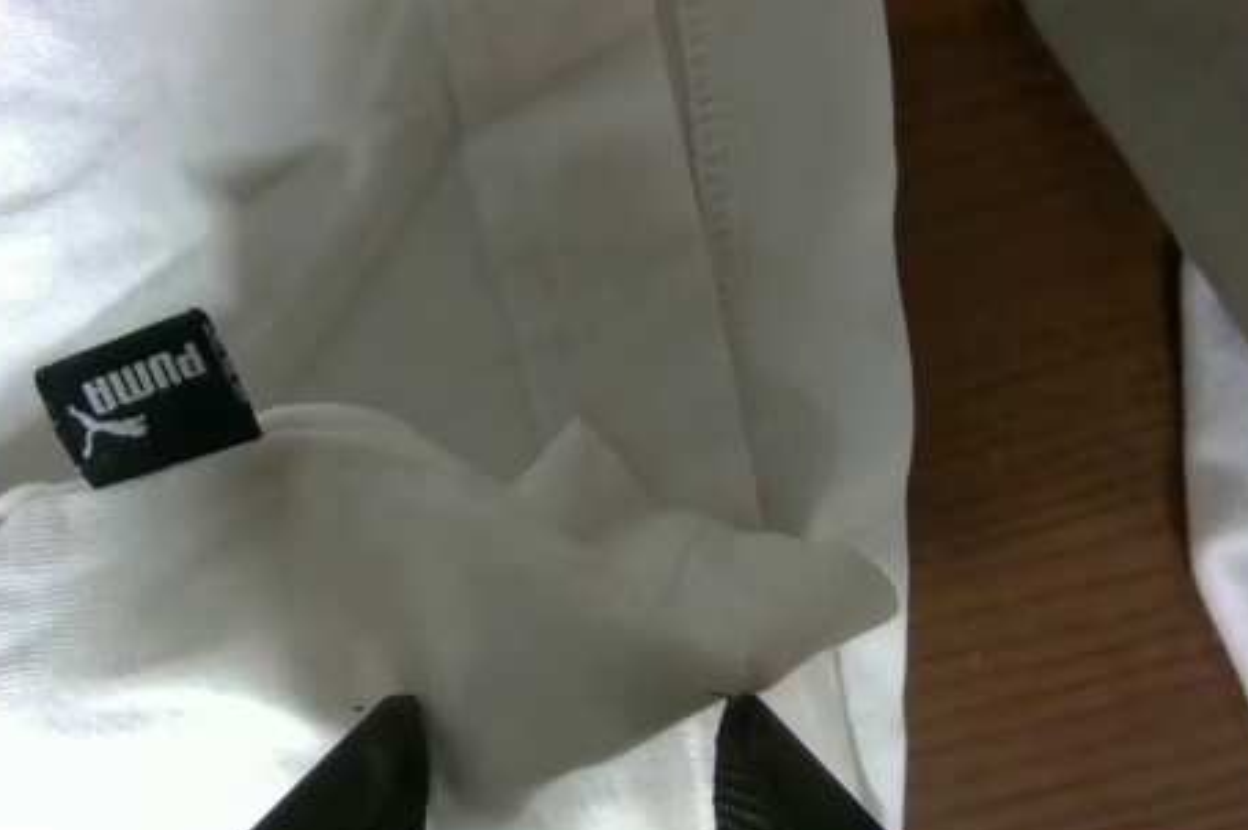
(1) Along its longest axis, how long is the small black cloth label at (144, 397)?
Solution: 2.3 centimetres
